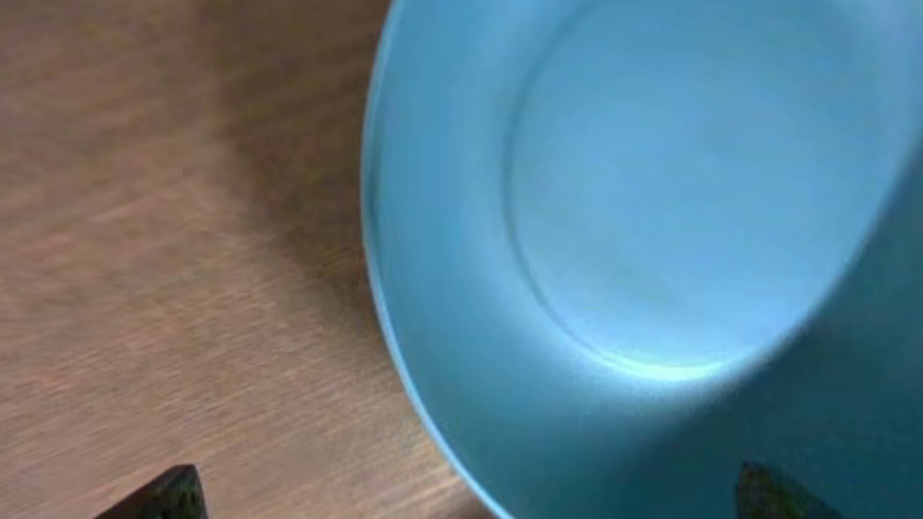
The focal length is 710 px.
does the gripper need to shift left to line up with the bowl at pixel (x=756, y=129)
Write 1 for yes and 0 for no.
0
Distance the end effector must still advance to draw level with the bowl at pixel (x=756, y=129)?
12.9cm
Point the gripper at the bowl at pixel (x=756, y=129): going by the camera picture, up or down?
Up
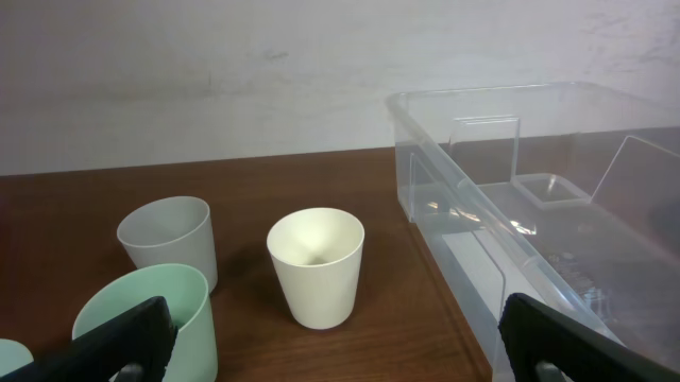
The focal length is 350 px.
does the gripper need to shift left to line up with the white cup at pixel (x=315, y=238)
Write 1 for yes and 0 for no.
1
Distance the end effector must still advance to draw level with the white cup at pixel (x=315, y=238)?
19.3cm
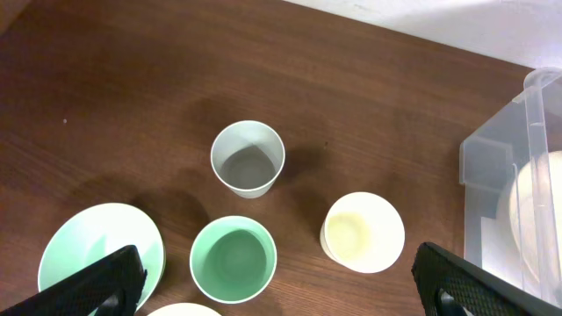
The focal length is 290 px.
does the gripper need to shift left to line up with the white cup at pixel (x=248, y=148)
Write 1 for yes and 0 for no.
1
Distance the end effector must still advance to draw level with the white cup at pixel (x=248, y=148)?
25.6cm
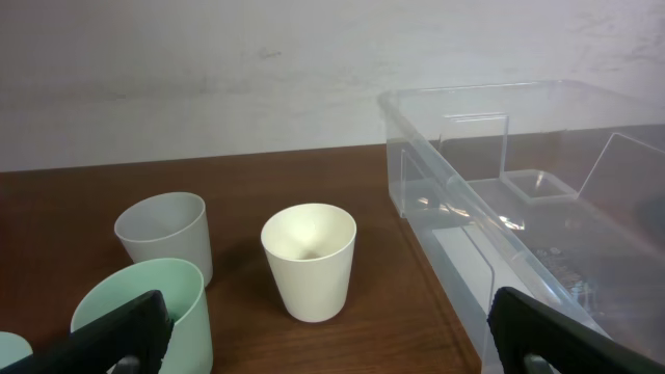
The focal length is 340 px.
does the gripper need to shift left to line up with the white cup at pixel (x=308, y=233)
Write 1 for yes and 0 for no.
1
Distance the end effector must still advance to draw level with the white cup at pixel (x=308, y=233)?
19.3cm
